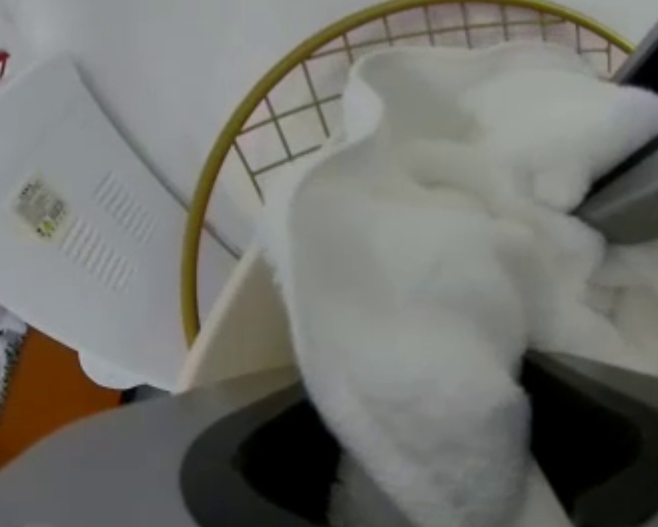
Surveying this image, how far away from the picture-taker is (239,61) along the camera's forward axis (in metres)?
0.30

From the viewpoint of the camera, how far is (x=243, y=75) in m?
0.32

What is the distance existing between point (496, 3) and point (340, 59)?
15.9 centimetres

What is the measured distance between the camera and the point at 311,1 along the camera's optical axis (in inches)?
9.23

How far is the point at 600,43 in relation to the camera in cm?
16.1

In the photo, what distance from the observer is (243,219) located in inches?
22.39

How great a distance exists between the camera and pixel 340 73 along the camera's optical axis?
256mm

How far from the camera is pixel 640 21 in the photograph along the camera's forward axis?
131mm

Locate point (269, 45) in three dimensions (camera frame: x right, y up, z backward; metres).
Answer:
(-0.078, 0.225, -0.283)

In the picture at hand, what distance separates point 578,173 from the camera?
7.4 cm

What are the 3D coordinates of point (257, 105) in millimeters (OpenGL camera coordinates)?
(-67, 129, -243)

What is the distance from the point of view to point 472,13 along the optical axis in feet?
0.65

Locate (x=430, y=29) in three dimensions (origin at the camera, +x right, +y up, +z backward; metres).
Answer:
(0.080, 0.220, -0.219)
